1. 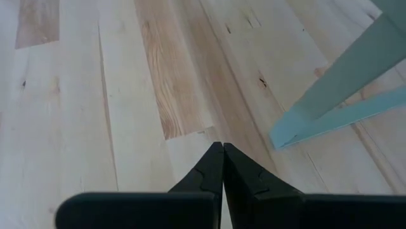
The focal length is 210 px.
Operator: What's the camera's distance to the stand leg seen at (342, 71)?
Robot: approx. 81mm
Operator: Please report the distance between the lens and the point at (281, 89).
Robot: approx. 194mm
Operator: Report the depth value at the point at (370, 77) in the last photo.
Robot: approx. 71mm
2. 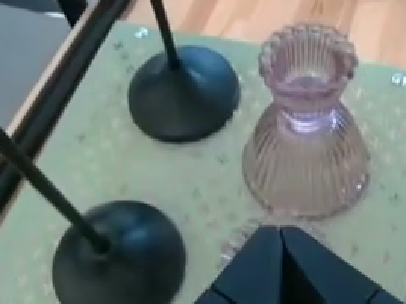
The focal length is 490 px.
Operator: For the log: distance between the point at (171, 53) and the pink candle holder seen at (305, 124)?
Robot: approx. 98mm
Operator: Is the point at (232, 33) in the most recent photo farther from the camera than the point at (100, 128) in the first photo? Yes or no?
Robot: yes
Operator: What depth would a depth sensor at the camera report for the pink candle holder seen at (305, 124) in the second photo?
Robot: approx. 217mm
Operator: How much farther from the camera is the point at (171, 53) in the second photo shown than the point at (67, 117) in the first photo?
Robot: 95mm
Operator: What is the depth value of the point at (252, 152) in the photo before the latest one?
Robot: approx. 168mm
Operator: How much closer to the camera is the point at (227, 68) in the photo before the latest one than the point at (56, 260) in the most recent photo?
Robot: 54mm
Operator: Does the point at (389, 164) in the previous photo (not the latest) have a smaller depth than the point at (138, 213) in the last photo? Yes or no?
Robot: yes
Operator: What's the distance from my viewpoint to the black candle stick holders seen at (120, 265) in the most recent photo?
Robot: approx. 239mm
